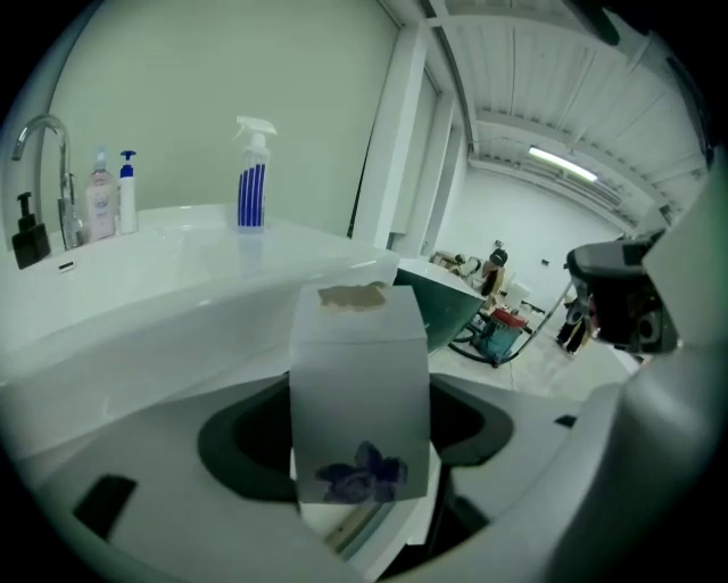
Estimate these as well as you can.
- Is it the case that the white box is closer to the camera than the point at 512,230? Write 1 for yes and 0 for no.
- 1
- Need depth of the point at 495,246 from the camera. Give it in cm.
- 285.7 centimetres, roughly.
